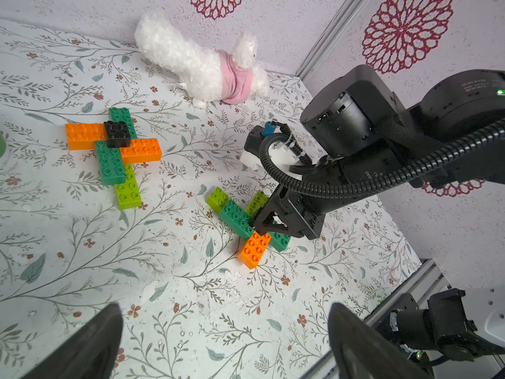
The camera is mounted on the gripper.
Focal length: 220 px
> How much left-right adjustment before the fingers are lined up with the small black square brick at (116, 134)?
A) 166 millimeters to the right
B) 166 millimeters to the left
B) 166 millimeters to the left
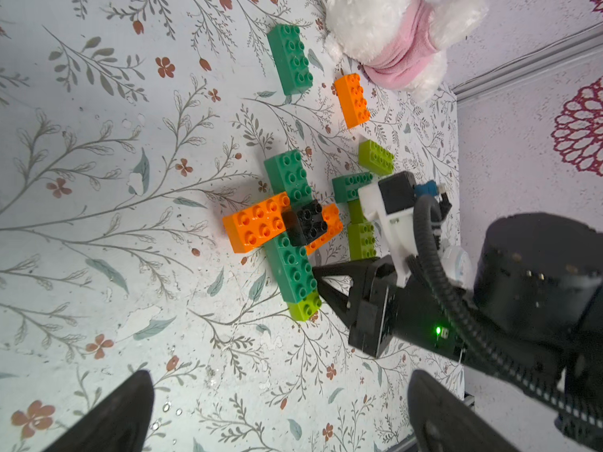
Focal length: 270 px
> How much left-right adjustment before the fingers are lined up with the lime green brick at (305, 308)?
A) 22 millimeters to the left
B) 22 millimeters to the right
B) 22 millimeters to the right
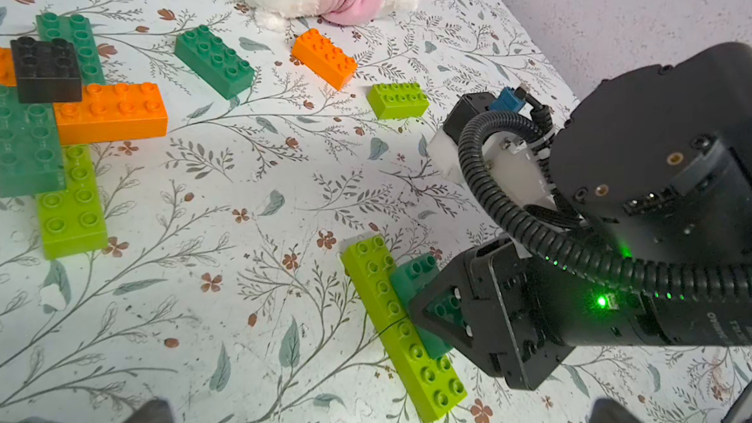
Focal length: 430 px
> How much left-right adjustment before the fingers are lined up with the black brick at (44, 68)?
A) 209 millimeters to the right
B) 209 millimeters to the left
B) 209 millimeters to the left
